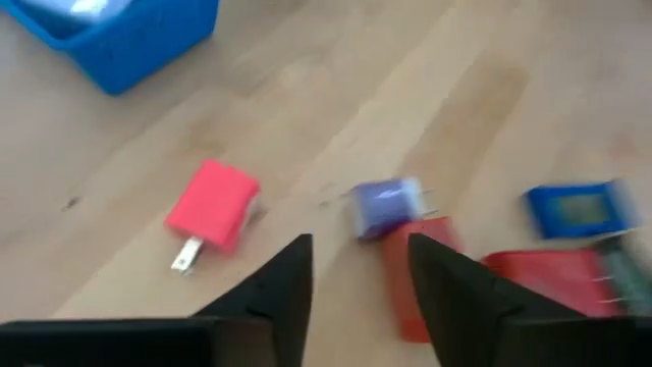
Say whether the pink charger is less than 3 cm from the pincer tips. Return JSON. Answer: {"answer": false}
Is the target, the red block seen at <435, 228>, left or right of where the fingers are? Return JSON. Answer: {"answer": "right"}
